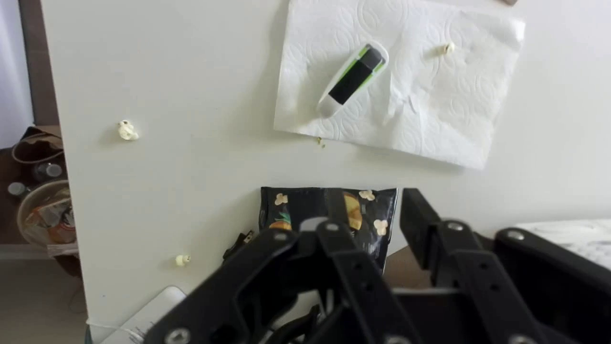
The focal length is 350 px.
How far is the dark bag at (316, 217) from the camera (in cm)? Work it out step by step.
Real size ≈ 16.6 cm
Edge pixels: (259, 209), (390, 229)
Size in the image = √((390 - 259)² + (229 - 209)²) = 133 px
Distance = focal length × real size / size in the image = 350 × 16.6 / 133 = 43.7 cm
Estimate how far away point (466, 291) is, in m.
0.09
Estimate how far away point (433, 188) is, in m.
0.46
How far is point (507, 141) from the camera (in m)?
0.44
